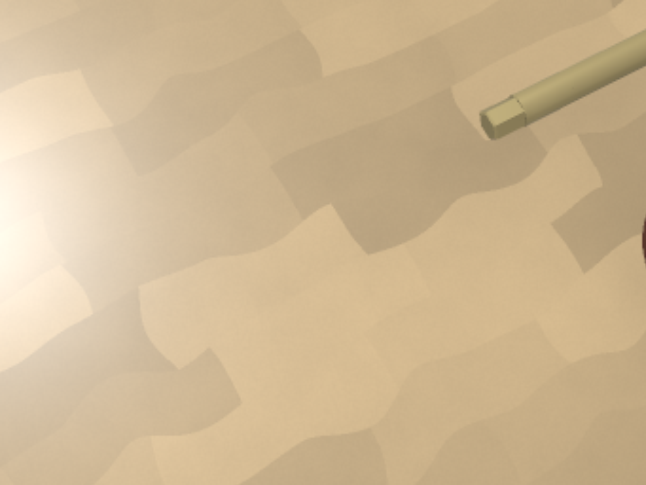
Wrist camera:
the spot at (592, 243) camera distance: 24.1 cm
the spot at (27, 175) → the spot at (99, 21) length: 5.1 cm
the spot at (268, 203) z-depth: 24.5 cm
the spot at (592, 243) → the spot at (288, 287) length: 8.6 cm
